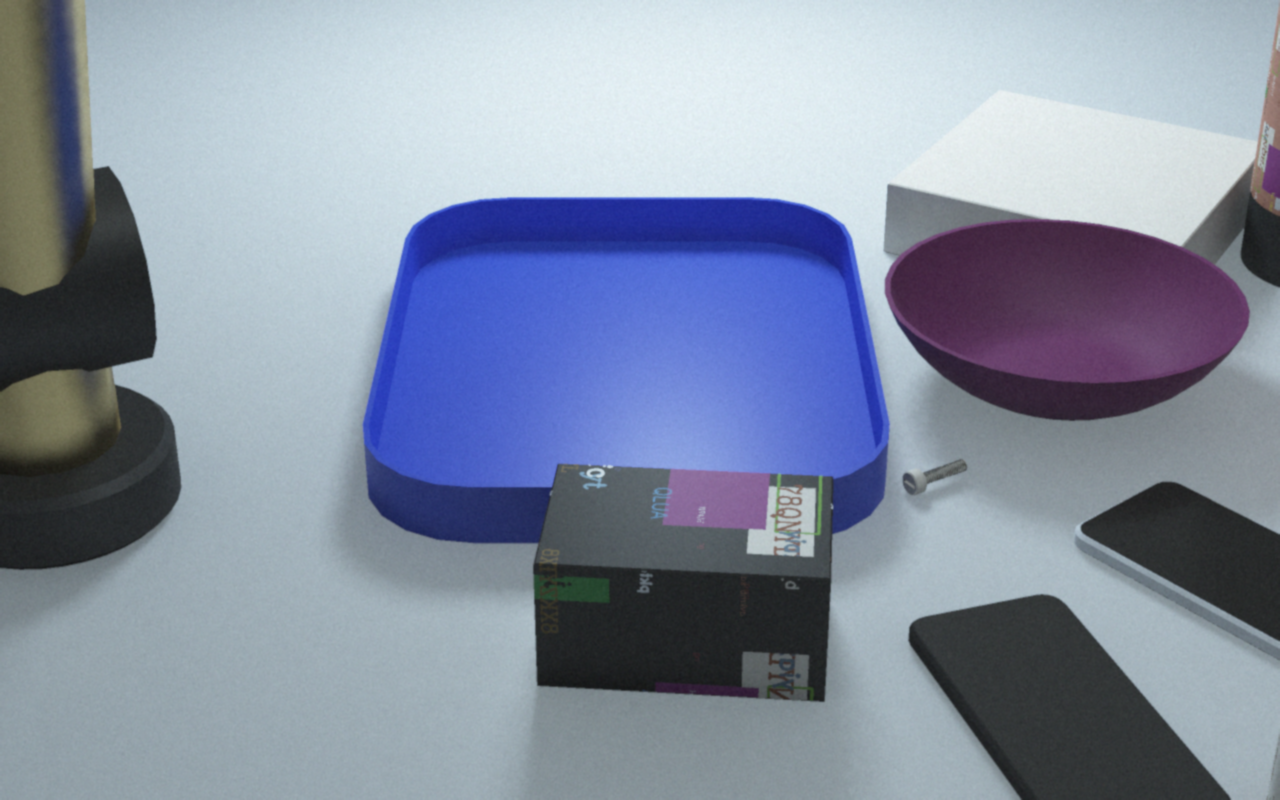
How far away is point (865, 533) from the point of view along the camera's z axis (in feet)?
3.02

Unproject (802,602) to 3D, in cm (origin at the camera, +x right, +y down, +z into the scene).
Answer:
(6.2, 7.7, 79.5)

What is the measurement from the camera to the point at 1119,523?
35.97 inches

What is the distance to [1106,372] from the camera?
1.04 m

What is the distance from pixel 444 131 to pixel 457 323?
0.878ft

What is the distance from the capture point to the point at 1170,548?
0.90 metres

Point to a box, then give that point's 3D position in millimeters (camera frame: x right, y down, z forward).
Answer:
(1075,176), at (240, -123, 1154)

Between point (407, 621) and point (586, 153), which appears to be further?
point (586, 153)

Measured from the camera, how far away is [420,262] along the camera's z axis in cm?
114.2

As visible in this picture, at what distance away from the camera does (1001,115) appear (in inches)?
48.46

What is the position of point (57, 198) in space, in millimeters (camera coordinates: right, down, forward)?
(-229, -79, 822)

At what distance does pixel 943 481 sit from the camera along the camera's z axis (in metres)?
0.96

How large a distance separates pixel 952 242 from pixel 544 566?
37.5 centimetres

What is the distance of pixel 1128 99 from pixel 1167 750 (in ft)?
2.24

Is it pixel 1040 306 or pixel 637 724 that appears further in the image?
pixel 1040 306

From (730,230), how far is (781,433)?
21.1 centimetres

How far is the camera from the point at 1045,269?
3.584ft

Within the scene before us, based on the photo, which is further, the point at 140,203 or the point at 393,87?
the point at 393,87
